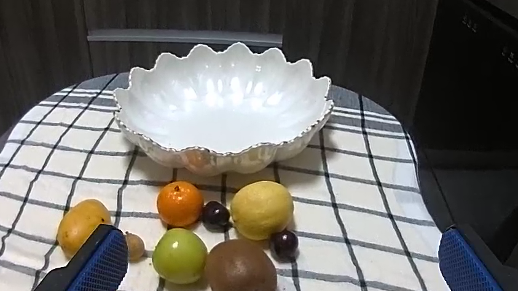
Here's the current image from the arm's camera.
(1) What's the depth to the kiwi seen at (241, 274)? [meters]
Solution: Approximately 0.269 m.
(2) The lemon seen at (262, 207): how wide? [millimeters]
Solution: roughly 60 mm
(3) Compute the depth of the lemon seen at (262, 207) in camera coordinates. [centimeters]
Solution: Approximately 33.6 cm.
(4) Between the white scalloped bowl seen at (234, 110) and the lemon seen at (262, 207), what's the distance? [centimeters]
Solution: Around 25.0 cm.
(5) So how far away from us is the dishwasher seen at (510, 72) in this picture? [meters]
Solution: Its depth is about 0.562 m.
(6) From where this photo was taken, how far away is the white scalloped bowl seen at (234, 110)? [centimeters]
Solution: Roughly 56.2 cm.
